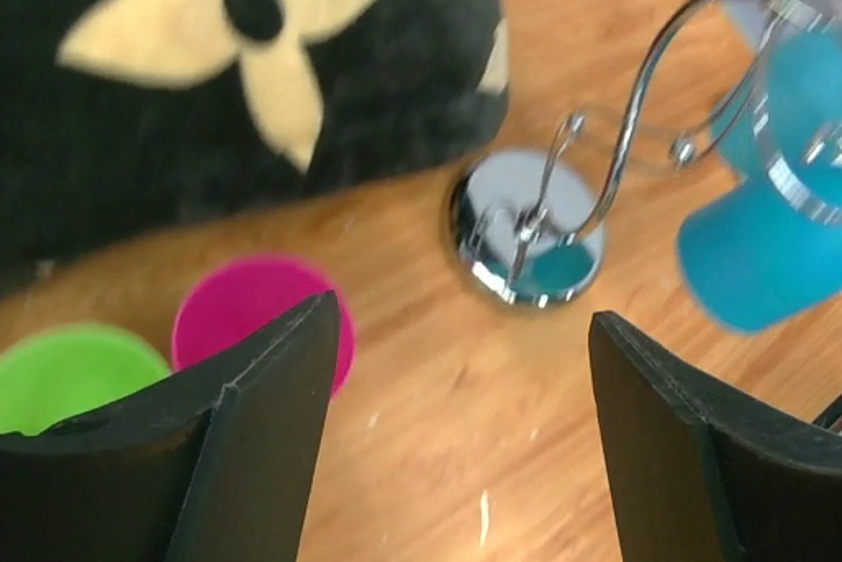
Q1. gripper has to go left to reach the green bowl seen at (x=71, y=369)? Return a boolean.
A1. True

Q2. Still short of the green bowl seen at (x=71, y=369) after the jaws advance 10 cm straight ahead? Return a boolean.
A2. False

